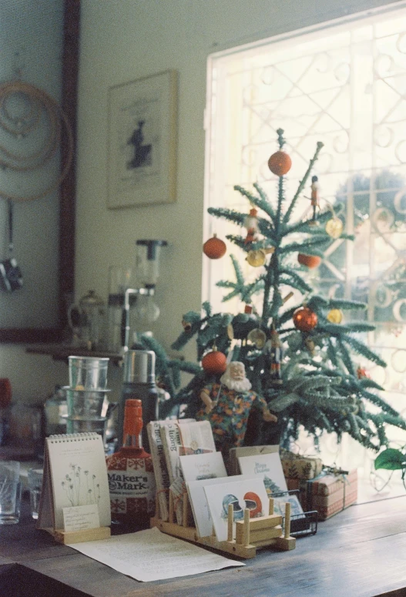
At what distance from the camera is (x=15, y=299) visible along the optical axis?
3.25 m

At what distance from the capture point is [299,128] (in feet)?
8.44

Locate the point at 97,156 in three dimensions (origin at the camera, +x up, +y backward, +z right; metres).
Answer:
(0.62, -3.26, -0.46)

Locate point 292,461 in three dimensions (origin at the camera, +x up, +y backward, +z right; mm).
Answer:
(-375, -1706, 205)

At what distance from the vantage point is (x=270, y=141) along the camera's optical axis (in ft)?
8.63

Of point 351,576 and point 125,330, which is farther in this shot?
point 125,330

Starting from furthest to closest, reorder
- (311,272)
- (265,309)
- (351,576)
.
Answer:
1. (311,272)
2. (265,309)
3. (351,576)

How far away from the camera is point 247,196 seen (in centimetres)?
207

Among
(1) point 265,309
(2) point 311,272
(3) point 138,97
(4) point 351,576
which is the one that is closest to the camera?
(4) point 351,576

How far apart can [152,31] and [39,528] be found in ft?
7.03

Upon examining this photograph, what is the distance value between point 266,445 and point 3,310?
182cm

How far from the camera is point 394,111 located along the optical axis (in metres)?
2.33

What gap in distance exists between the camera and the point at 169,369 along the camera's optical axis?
211cm

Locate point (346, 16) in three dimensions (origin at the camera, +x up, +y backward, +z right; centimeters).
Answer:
(87, -230, 44)

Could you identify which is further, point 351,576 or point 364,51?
point 364,51

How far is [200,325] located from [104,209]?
1.32 metres

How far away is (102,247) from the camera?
3229 mm

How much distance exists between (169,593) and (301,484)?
0.60 m

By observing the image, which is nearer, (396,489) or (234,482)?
(234,482)

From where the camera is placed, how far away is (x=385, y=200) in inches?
92.6

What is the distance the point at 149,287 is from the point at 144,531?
1459mm

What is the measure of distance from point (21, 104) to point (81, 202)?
493 millimetres

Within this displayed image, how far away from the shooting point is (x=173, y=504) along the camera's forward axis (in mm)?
1489
